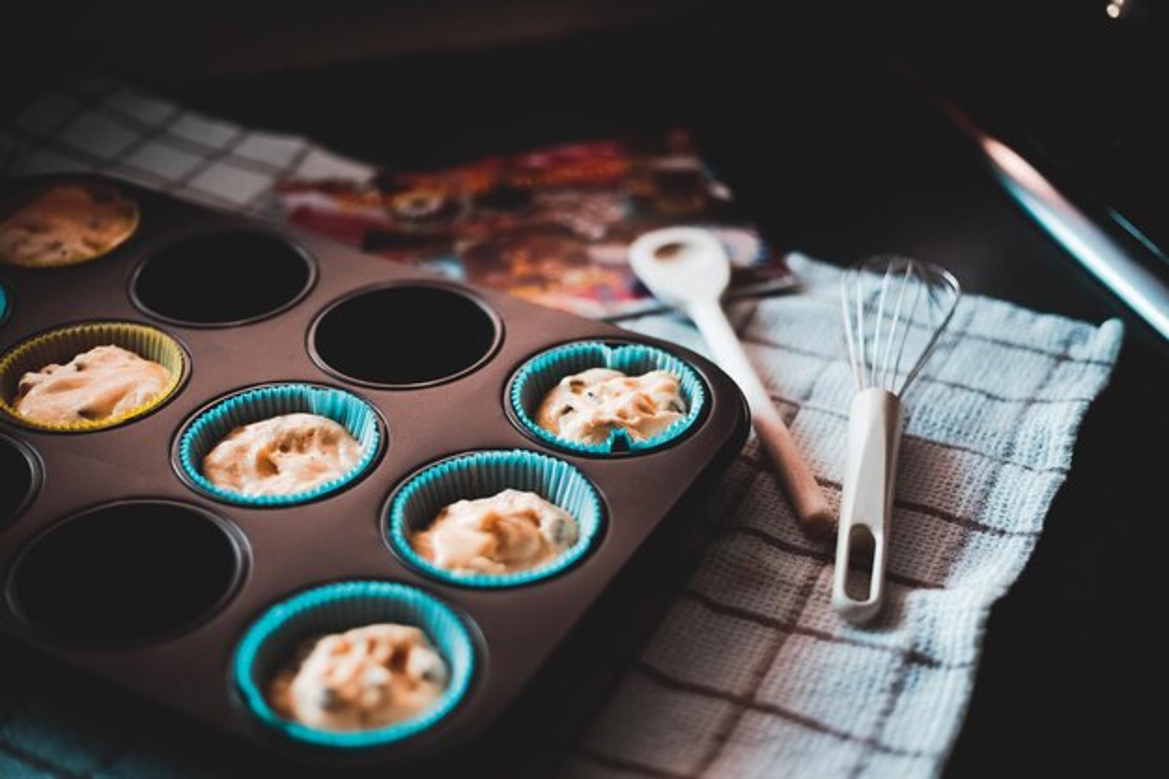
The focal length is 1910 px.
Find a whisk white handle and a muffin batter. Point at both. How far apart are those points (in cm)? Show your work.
Whisk white handle: at (867, 499), depth ~ 65.2 cm
Muffin batter: at (361, 679), depth ~ 57.3 cm
Difference in the image plane ~ 17.0 cm
Depth difference = 65.2 - 57.3 = 7.9 cm
Distance = sqrt(difference in the image plane**2 + depth difference**2) = sqrt(17.0**2 + 7.9**2) = 18.7 cm
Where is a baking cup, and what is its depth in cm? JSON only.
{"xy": [344, 617], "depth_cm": 60.1}
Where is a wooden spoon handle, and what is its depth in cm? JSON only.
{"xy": [764, 419], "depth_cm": 70.5}
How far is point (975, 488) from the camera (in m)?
0.693
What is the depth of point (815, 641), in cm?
63.0
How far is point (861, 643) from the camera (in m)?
0.628
